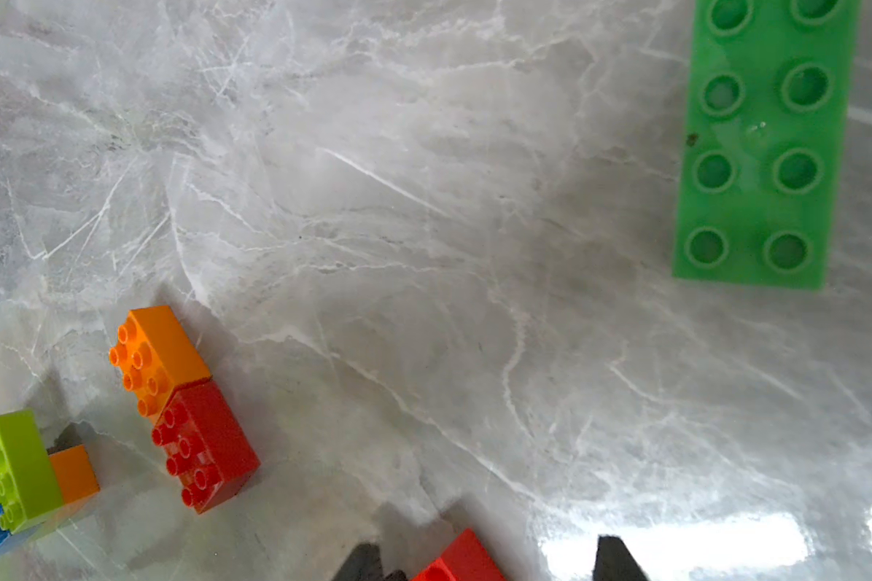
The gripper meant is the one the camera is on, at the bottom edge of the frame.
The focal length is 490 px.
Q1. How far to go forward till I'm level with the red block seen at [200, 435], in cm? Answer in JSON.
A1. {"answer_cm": 11.5}

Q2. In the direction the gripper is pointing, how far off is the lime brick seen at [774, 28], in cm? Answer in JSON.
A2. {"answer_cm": 5.7}

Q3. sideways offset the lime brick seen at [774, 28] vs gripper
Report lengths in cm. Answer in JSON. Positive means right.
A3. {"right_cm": 6.4}

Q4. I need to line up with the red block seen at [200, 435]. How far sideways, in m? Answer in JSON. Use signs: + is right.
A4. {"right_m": -0.129}

